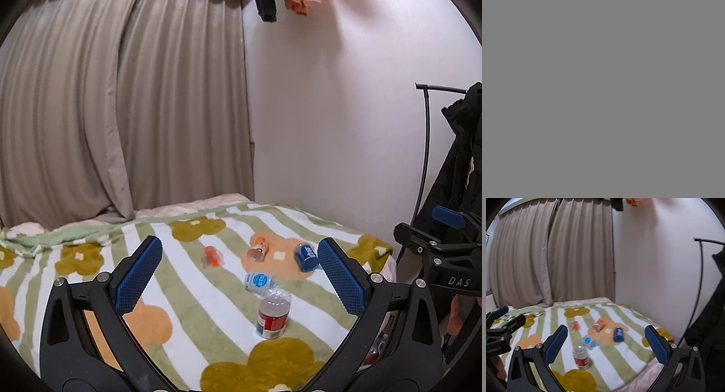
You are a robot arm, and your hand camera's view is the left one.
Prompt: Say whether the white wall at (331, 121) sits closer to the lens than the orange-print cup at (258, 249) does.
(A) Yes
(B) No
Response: (B)

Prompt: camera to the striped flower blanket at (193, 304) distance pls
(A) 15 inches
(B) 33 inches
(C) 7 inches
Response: (A)

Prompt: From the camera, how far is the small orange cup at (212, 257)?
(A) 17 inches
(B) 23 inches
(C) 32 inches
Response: (B)

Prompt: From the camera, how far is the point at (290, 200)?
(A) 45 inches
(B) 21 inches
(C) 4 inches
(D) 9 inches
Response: (A)

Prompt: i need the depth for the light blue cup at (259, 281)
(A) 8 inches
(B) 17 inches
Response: (B)

